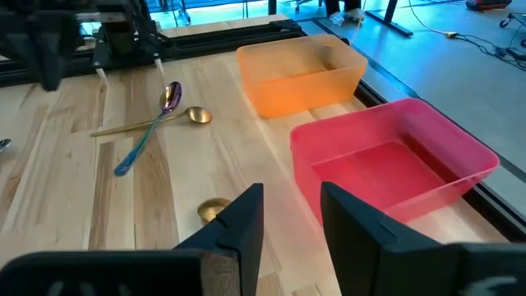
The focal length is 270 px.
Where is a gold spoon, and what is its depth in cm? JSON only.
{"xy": [210, 208], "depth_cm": 29.2}
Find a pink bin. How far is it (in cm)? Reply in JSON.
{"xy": [391, 151], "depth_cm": 36.1}
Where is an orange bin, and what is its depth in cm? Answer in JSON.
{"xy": [297, 86], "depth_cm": 39.1}
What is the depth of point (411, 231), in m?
0.066
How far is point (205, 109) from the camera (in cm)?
42.0
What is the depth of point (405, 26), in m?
2.888
